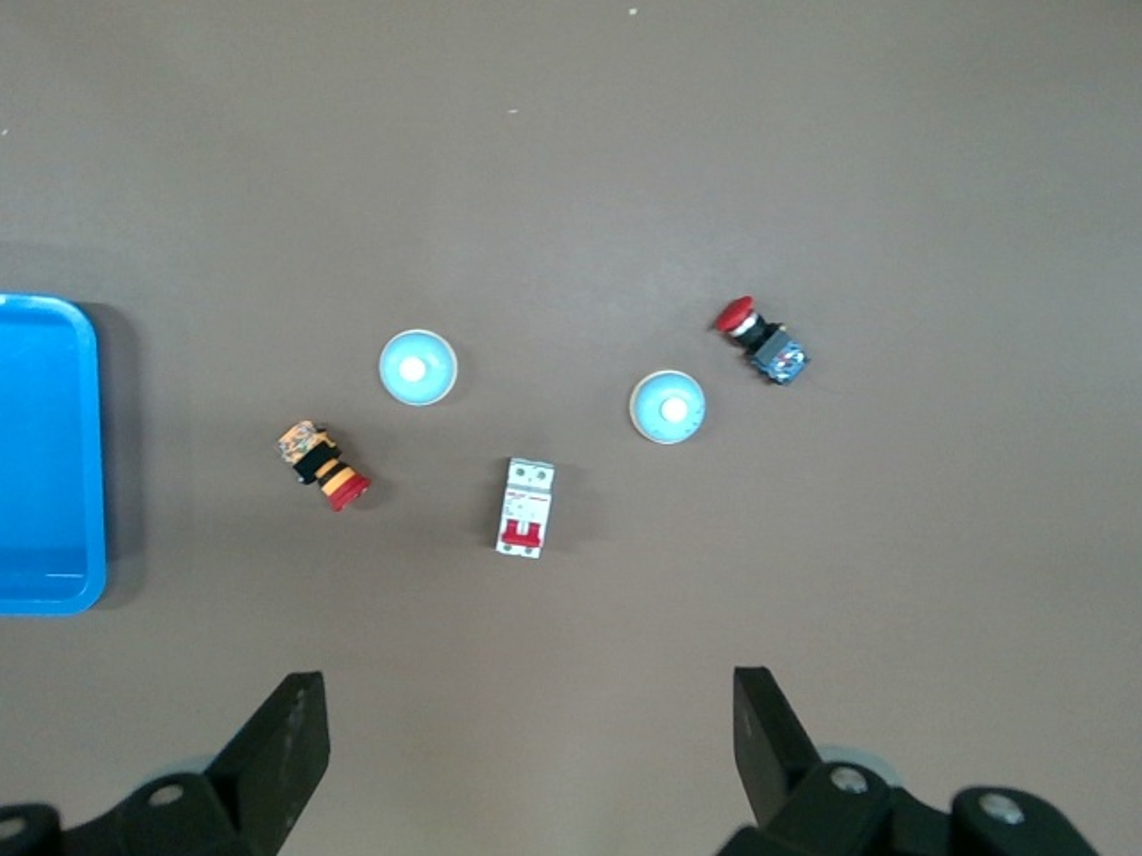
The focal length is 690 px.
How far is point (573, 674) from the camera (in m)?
0.631
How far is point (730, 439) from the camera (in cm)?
61.1
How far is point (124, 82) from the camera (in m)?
0.545
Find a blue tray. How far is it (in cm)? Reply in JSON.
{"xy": [54, 553], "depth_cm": 58.8}
